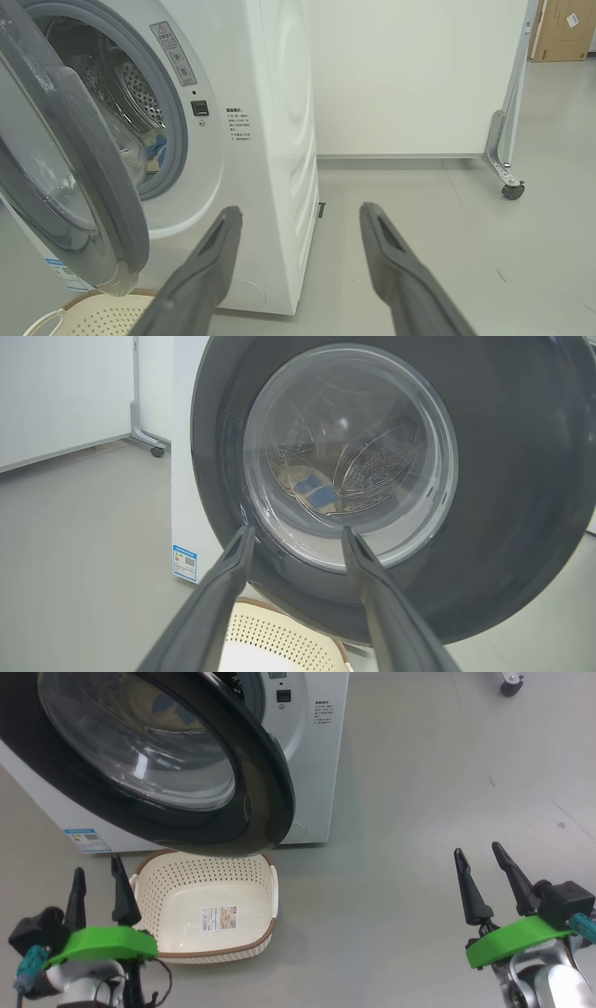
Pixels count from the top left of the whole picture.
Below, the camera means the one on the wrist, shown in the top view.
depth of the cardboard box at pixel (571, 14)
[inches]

93.8

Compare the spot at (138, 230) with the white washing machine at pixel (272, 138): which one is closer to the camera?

spot at (138, 230)

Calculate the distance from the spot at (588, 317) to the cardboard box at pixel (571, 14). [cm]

293.6

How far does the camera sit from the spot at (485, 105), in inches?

39.3

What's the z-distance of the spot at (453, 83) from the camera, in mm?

976

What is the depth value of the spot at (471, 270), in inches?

27.8

